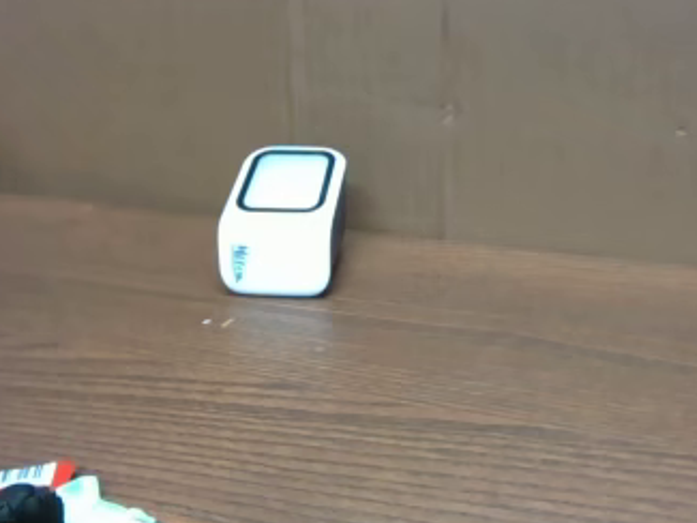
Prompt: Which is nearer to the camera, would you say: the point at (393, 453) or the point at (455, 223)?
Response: The point at (393, 453)

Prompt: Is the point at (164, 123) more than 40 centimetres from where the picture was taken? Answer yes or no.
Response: Yes

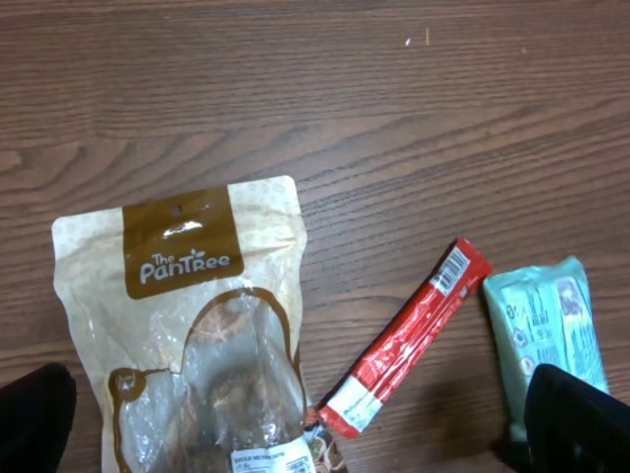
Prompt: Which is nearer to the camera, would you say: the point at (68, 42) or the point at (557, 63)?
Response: The point at (68, 42)

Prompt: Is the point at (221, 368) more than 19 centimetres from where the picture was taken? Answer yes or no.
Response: Yes

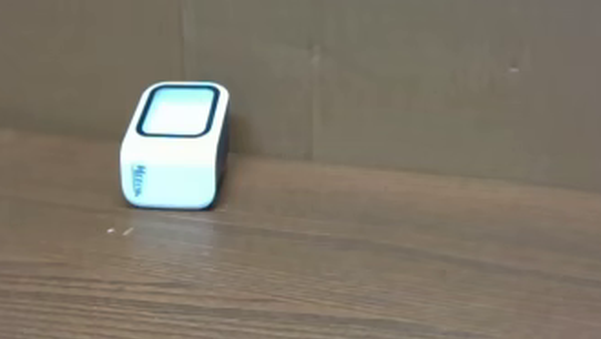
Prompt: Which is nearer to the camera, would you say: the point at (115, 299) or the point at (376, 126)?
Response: The point at (115, 299)

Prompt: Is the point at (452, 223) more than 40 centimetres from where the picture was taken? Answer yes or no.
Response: Yes

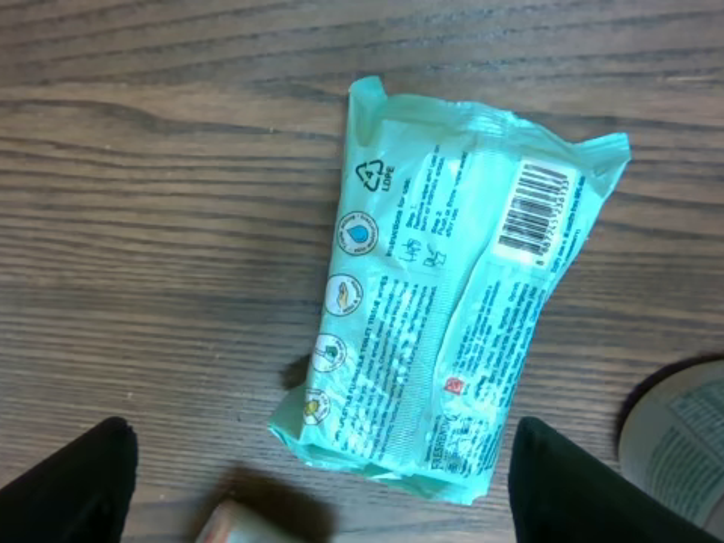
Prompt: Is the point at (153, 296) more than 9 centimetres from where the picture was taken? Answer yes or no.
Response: Yes

